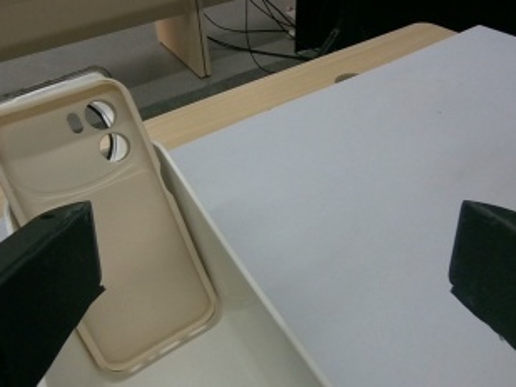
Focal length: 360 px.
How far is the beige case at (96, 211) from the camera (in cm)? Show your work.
Real span: about 17.9 cm
Edge pixels: (42, 89), (161, 356)
Span in the image = sqrt((161 - 42)^2 + (356 - 89)^2) = 292 px
Depth = focal length * real span / span in the image = 360 * 17.9 / 292 = 22.1 cm
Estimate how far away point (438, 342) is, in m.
0.234
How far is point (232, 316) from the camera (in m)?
0.238
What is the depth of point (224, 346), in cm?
23.8
